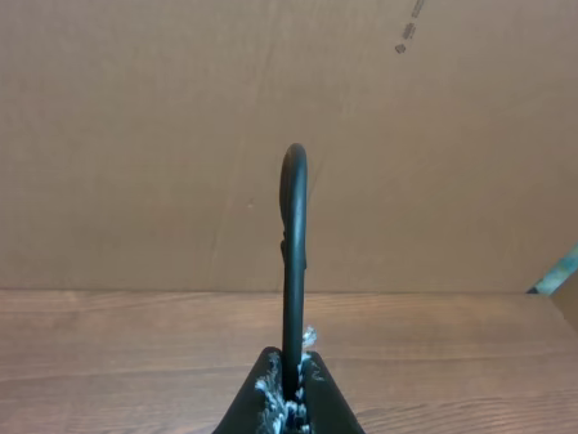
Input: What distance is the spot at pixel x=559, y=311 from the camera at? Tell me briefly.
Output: The distance from the camera to the spot at pixel x=559, y=311 is 104.7 cm.
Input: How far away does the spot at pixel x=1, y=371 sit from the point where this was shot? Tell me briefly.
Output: The spot at pixel x=1, y=371 is at a depth of 62.5 cm.
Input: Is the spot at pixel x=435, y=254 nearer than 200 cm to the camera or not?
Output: yes
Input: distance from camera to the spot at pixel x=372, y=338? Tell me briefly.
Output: In this image, the depth of the spot at pixel x=372, y=338 is roughly 84.0 cm.
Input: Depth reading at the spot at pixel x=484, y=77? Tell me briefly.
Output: The distance between the lens and the spot at pixel x=484, y=77 is 62.7 cm.
